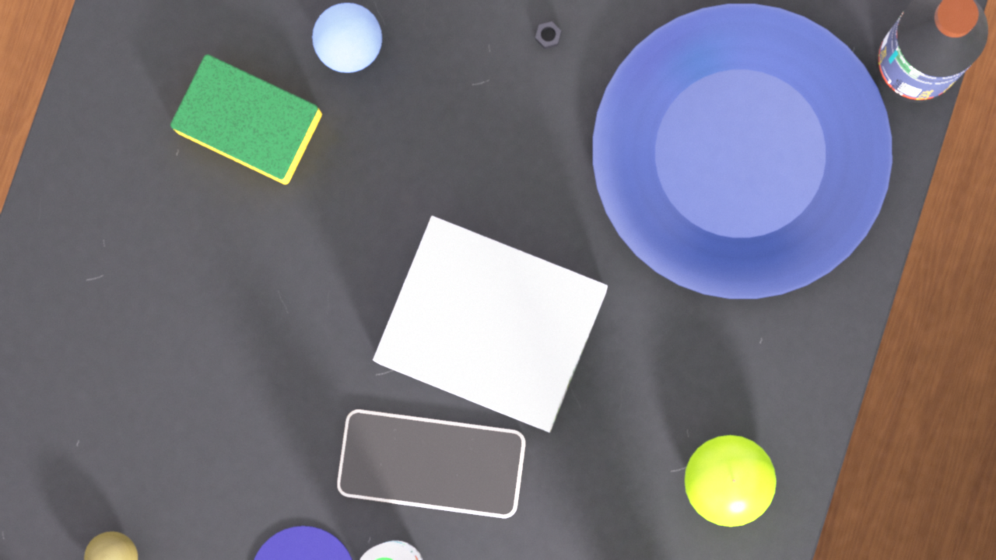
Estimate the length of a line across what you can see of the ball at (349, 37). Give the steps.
Actual span ≈ 5.6 cm
Endpoints: (313, 37), (381, 37)
Span in pixels = 381 - 313 = 68 px
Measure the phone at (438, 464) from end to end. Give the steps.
Actual span ≈ 14.7 cm
Endpoints: (341, 451), (519, 475)
Span in pixels = √((519 - 341)² + (475 - 451)²) = 180 px
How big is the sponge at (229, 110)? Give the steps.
Actual span ≈ 10.8 cm
Endpoints: (187, 90), (305, 147)
Span in pixels = √((305 - 187)² + (147 - 90)²) = 131 px
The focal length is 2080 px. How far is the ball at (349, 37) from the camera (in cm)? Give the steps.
Distance = focal length × actual span / span in pixels = 2080 × 5.6 / 68 = 171.3 cm
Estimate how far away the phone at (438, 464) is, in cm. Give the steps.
Distance = focal length × actual span / span in pixels = 2080 × 14.7 / 180 = 169.9 cm
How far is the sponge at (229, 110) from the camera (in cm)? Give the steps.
Distance = focal length × actual span / span in pixels = 2080 × 10.8 / 131 = 171.5 cm
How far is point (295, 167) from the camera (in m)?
1.723
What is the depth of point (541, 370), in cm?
163.9
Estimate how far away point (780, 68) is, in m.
1.715
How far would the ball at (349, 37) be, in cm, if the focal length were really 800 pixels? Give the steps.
Distance = focal length × actual span / span in pixels = 800 × 5.6 / 68 = 65.9 cm
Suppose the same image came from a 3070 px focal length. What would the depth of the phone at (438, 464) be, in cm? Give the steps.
Distance = focal length × actual span / span in pixels = 3070 × 14.7 / 180 = 250.7 cm
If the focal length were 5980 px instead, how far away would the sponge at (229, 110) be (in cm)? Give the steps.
Distance = focal length × actual span / span in pixels = 5980 × 10.8 / 131 = 493.0 cm
